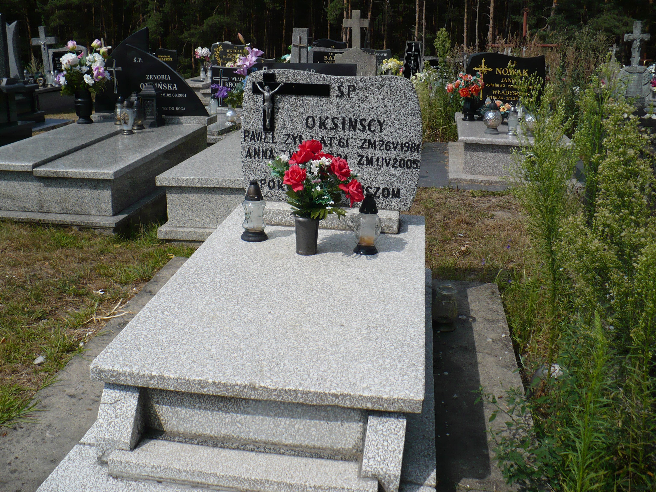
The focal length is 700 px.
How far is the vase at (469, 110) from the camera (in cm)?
673.0
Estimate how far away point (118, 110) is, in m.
6.128
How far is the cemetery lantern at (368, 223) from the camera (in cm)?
313.1
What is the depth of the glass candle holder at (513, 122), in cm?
606.1
